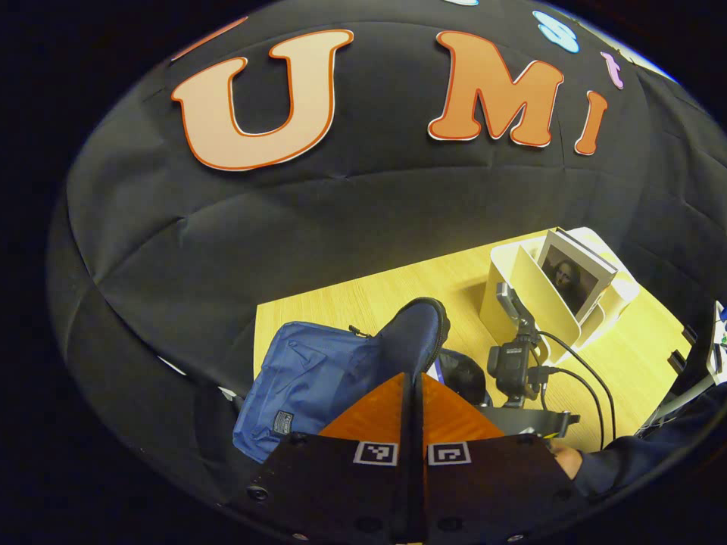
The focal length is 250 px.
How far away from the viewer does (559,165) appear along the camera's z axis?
456 millimetres

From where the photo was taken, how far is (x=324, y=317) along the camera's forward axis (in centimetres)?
59.3

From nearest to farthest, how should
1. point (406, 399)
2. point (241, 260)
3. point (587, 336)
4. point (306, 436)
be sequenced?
1. point (306, 436)
2. point (406, 399)
3. point (587, 336)
4. point (241, 260)

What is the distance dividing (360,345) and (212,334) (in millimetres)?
452

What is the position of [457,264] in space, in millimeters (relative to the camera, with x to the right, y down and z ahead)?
(268, -27, 654)

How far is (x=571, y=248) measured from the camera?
30.6 cm

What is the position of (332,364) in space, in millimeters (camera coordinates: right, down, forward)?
(-55, 167, 367)

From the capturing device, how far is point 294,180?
420 mm

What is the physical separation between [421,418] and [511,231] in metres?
0.763

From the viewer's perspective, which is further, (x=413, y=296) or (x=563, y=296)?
(x=413, y=296)

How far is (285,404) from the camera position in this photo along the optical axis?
0.314 meters

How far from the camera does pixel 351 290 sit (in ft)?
2.127

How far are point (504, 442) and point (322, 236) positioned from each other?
529mm

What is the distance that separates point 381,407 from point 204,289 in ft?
1.905

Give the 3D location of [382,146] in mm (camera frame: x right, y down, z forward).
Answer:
(25, -264, 391)

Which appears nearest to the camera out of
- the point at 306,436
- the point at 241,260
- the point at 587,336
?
the point at 306,436

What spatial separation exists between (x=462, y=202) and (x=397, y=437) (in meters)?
0.585

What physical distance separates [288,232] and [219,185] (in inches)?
7.76

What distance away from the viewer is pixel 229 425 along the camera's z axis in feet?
1.658

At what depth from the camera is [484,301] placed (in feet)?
1.550

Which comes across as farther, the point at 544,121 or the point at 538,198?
the point at 538,198

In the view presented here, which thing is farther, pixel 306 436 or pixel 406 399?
pixel 406 399

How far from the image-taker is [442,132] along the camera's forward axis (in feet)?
1.222
